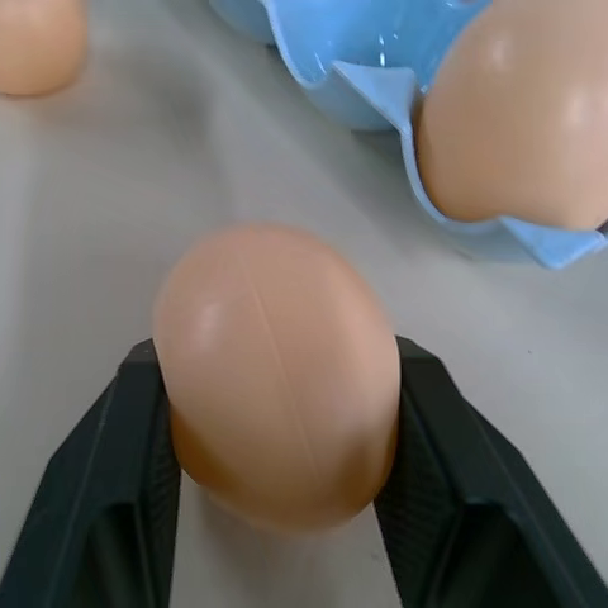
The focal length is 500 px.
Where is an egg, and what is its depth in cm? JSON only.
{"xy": [275, 374], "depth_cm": 6.6}
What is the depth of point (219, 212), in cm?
13.1
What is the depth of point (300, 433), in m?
0.065
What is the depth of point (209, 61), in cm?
16.5
